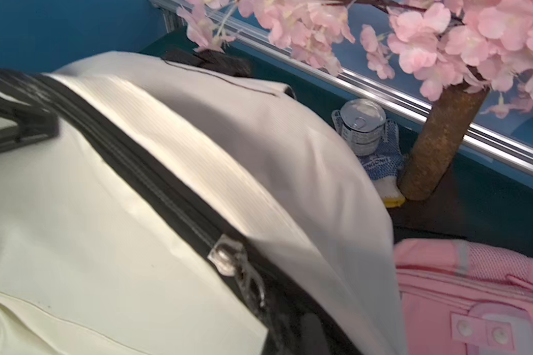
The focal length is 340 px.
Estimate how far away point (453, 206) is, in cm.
56.9
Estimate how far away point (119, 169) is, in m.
0.116
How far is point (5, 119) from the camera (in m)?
0.160
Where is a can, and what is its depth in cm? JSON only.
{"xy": [362, 116], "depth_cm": 61.6}
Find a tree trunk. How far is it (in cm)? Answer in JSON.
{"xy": [454, 112], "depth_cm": 43.0}
